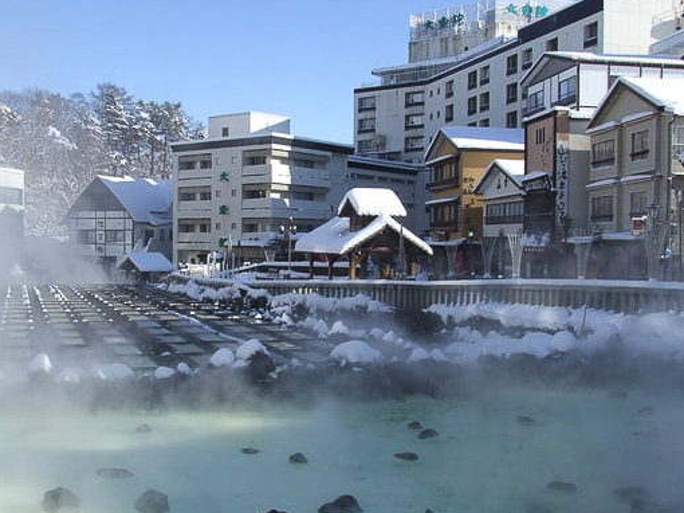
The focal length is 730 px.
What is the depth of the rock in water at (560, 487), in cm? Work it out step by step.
Opposite edges: (546, 485), (577, 489)
Real size: about 37.7 cm
Size in pixels = sqrt((577 - 546)^2 + (489 - 485)^2) = 31 px
Depth = focal length * real size / size in pixels = 730 * 37.7 / 31 = 887.8 cm
